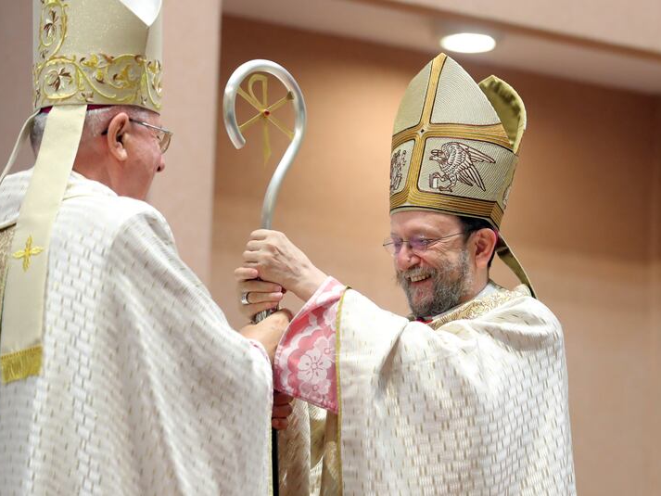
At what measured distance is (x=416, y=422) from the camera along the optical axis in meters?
3.21

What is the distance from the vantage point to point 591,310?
6.72m

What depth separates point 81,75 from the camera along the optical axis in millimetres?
3039

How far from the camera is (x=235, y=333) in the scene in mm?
2896

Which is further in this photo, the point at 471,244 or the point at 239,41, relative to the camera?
the point at 239,41

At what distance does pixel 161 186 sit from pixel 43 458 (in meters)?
2.13

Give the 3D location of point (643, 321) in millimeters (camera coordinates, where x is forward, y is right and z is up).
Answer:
(6888, 1787, -418)

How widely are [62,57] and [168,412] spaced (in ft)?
3.17

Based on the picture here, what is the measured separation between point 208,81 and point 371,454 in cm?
210

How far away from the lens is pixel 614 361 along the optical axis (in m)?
6.79

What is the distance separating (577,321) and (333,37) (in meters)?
2.09

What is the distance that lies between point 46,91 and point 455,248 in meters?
1.32

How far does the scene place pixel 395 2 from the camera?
17.8 feet

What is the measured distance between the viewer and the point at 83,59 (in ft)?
10.1

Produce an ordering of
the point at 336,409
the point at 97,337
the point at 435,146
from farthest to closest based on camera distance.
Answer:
the point at 435,146, the point at 336,409, the point at 97,337

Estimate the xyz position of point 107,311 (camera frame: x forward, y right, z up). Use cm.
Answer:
(270, -50, -14)

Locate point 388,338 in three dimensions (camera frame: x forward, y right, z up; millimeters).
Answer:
(3213, 155, -241)

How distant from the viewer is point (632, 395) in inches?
269

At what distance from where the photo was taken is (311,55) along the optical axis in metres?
5.93

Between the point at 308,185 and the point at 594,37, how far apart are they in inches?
62.2

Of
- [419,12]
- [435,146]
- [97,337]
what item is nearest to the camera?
[97,337]

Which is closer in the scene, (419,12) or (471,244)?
(471,244)

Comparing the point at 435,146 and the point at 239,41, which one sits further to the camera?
the point at 239,41
